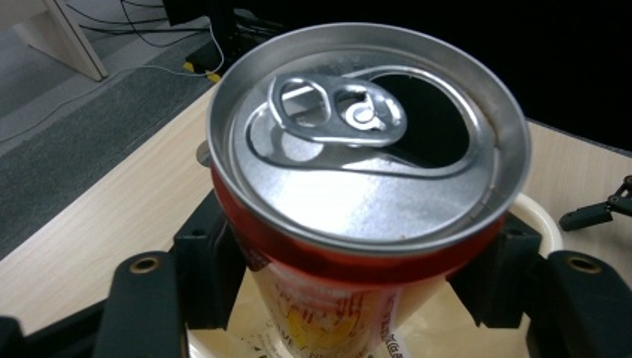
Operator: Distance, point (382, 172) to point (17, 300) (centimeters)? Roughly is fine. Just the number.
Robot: 37
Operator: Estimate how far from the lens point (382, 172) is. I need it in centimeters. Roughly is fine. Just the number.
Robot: 7
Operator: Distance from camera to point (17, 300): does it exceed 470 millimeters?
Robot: No
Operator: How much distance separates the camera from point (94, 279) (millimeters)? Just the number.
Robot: 293
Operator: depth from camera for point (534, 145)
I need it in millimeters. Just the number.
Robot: 394
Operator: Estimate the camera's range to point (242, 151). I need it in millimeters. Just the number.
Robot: 69
